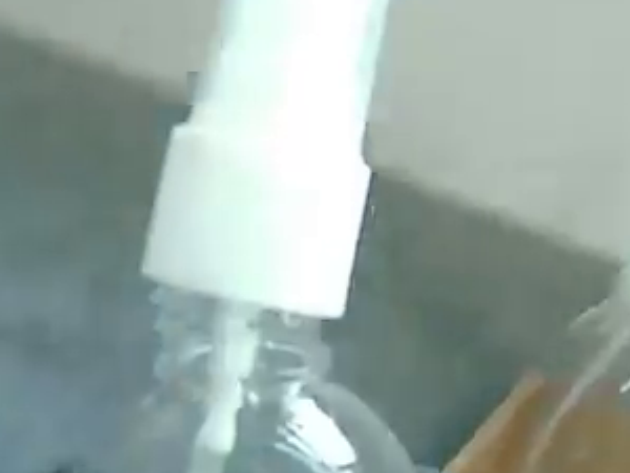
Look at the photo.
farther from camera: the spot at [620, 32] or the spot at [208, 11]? the spot at [208, 11]
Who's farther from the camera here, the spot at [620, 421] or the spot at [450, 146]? the spot at [450, 146]
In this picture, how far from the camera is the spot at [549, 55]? 0.432 meters
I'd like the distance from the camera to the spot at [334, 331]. 0.406 meters
